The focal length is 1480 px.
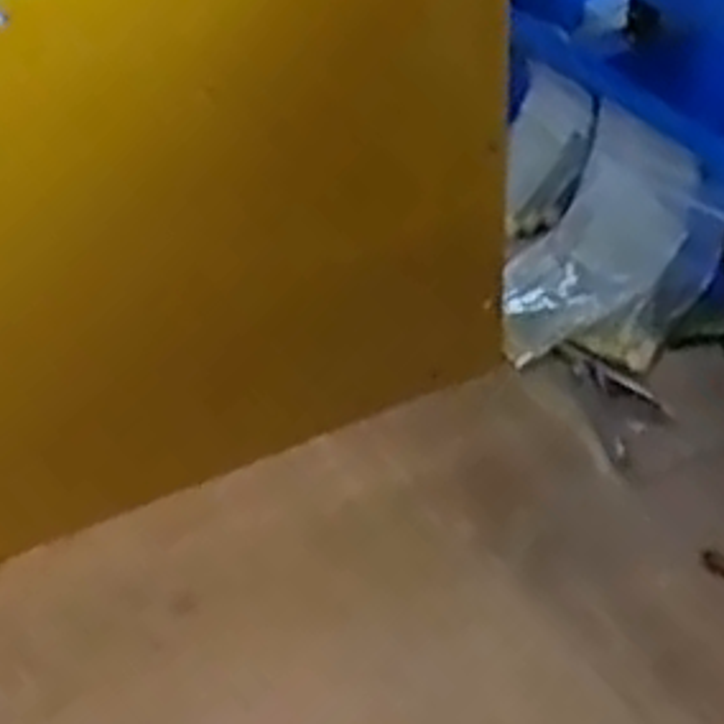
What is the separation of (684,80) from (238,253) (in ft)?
0.825

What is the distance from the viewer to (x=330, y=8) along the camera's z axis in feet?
1.496

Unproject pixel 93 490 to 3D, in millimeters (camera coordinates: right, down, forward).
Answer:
(-92, 44, 509)

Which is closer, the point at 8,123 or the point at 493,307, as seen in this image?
the point at 8,123

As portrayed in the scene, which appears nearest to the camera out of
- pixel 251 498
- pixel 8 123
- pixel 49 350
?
pixel 8 123

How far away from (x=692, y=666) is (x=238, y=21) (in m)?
0.239

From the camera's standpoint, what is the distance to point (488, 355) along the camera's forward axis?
573 millimetres

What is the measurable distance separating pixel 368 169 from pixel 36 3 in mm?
128

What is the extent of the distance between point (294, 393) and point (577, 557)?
11.5 centimetres

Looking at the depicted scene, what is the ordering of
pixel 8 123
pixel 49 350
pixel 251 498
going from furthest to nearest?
pixel 251 498
pixel 49 350
pixel 8 123

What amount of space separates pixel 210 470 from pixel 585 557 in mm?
134

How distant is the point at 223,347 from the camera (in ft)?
1.644

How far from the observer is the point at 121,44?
16.90 inches

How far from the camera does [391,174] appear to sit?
49.4 cm

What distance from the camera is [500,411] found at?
21.82 inches

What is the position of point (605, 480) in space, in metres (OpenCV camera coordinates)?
(0.085, 0.041, 0.520)

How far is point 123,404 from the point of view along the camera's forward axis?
49.7 centimetres

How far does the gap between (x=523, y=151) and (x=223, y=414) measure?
0.735ft

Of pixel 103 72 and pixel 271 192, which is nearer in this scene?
pixel 103 72

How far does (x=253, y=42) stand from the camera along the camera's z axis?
0.451 meters

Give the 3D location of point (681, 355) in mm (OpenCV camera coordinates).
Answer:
(124, -3, 578)

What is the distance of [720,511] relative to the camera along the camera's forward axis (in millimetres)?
508

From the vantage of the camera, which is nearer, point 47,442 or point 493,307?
point 47,442
